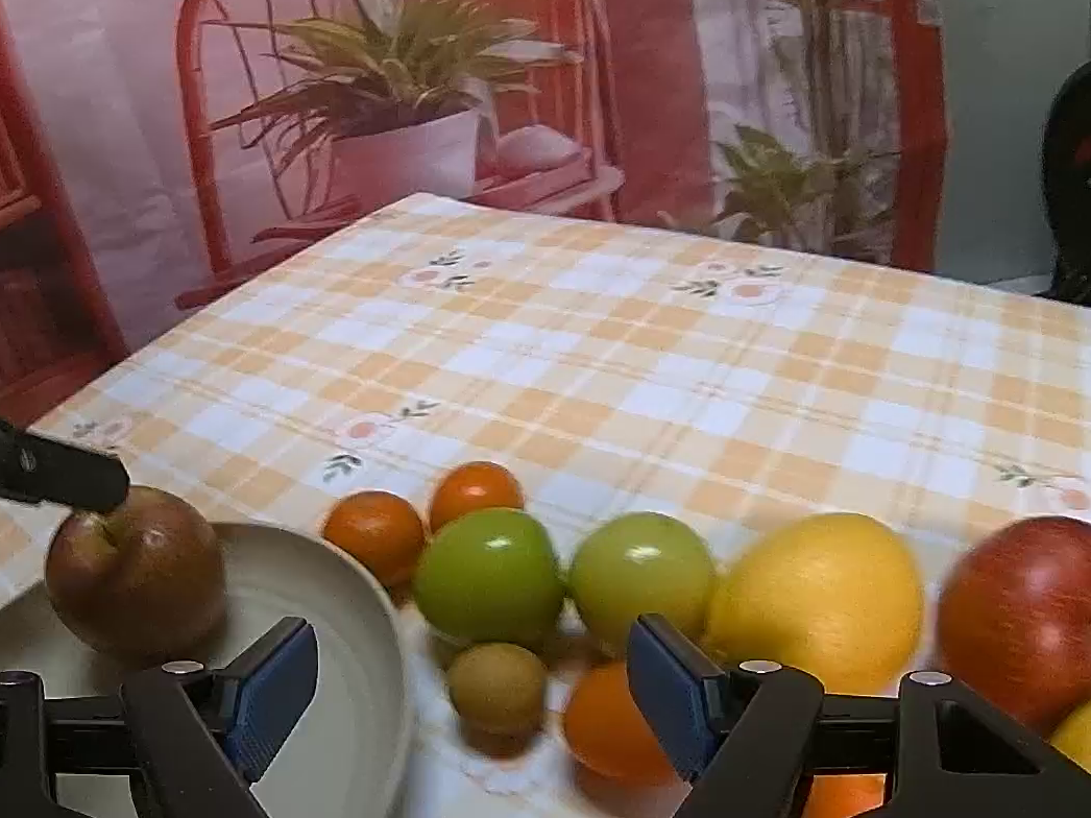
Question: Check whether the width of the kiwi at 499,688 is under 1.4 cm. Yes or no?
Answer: No.

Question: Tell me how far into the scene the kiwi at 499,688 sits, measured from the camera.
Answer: Roughly 21.3 cm.

